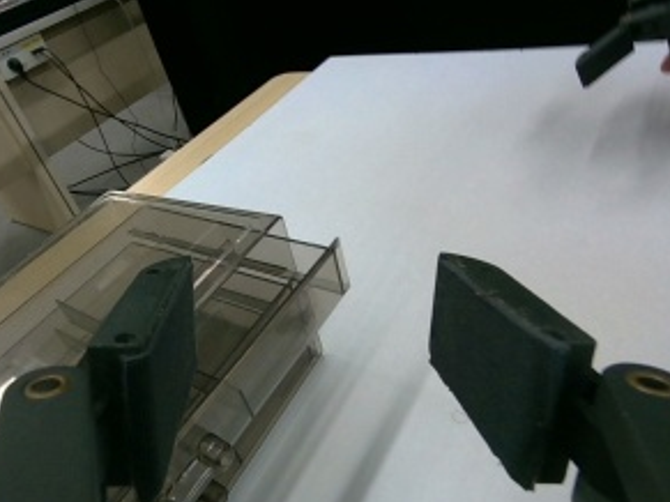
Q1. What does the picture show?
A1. A dark gripper is held over a white-topped table beside a see-through plastic box with a drawer partly open, with loose black cables in the background.

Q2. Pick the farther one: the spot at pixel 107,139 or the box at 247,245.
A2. spot at pixel 107,139

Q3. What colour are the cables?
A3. The cables are black.

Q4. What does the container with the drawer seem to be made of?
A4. It seems to be made of clear, smoky-tinted plastic.

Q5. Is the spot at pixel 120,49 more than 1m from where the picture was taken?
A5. yep

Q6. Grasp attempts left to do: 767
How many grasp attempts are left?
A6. 767 grasp attempts

